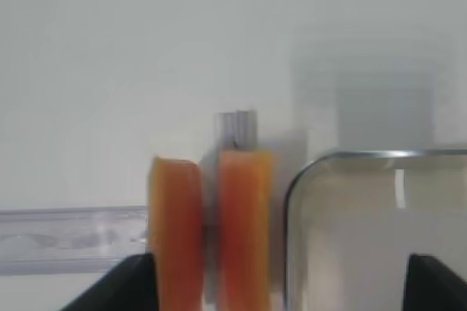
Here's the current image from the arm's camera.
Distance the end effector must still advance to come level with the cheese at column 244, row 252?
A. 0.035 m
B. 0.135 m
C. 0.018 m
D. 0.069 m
D. 0.069 m

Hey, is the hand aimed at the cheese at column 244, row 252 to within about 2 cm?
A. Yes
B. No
B. No

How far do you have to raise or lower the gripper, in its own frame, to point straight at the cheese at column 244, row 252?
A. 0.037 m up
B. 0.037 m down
B. 0.037 m down

